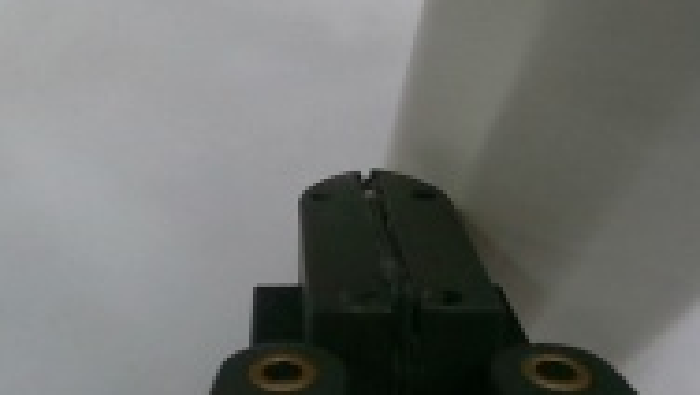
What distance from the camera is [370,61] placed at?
17.5cm

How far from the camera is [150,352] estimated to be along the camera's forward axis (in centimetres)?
13.9

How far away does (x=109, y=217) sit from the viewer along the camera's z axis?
151mm

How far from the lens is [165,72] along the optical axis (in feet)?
0.556

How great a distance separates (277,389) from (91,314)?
0.270 ft

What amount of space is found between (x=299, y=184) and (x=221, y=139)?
1.9cm

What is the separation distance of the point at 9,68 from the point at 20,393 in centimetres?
7.1

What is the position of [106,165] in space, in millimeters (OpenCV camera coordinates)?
(-48, -6, 157)

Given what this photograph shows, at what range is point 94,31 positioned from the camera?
0.173 meters

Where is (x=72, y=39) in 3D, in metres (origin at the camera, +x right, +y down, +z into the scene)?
(-0.060, -0.034, 0.172)

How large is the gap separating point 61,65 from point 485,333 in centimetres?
12.5

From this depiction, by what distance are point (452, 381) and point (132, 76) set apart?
0.115 meters

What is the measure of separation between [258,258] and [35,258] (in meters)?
0.041

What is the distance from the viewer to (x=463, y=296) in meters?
0.079

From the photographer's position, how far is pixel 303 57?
174 mm

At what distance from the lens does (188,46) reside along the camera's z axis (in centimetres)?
17.3

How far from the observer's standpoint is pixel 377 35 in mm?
179

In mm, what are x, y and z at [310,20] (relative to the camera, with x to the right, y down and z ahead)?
(-9, -39, 179)
